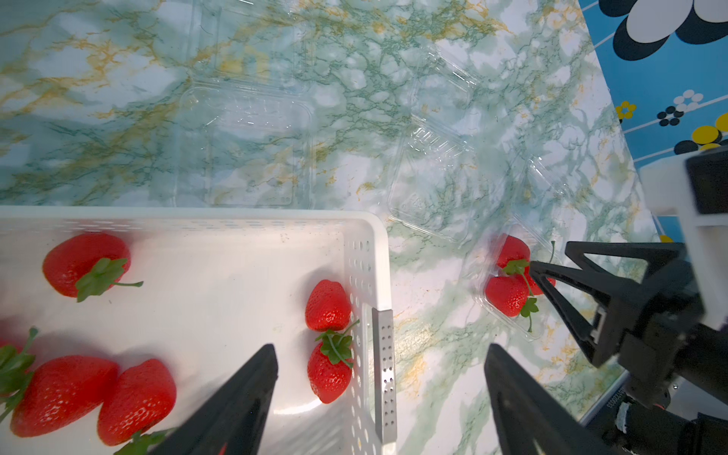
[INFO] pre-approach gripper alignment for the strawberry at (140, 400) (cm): left by 16.0 / down by 9.5
